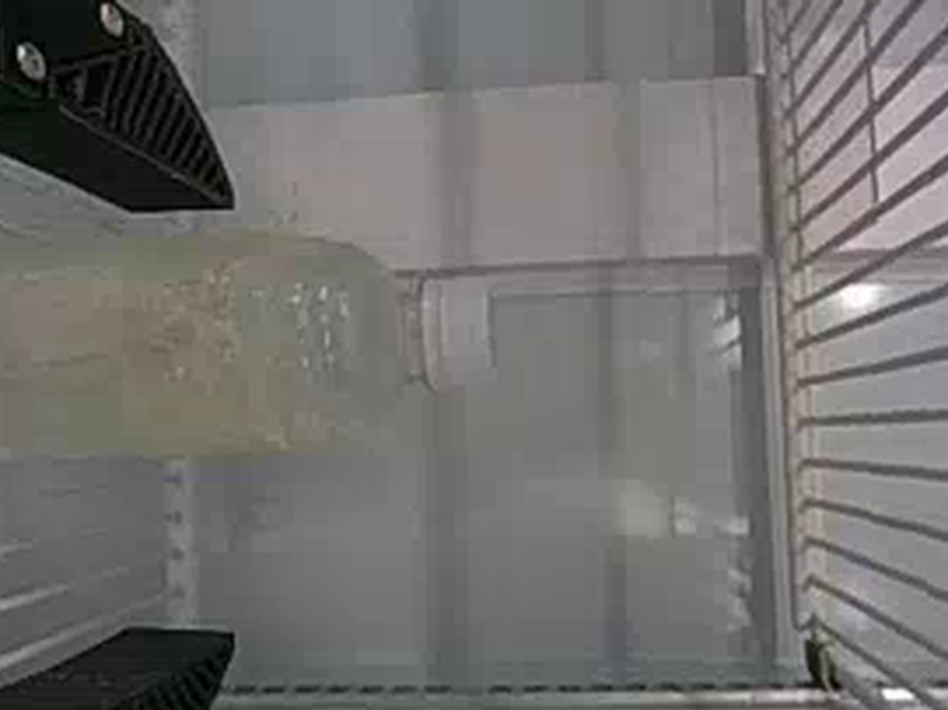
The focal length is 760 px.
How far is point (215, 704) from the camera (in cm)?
31.4
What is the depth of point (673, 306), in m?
0.362
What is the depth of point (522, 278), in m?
0.355
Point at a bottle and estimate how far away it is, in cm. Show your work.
Location: (208, 341)
Endpoints: (161, 238), (171, 455)
Size in the image = sqrt((171 - 161)**2 + (455 - 238)**2) = 217 px
Real size ~ 5.7 cm
Distance = focal length * real size / size in the image = 760 * 5.7 / 217 = 20.0 cm
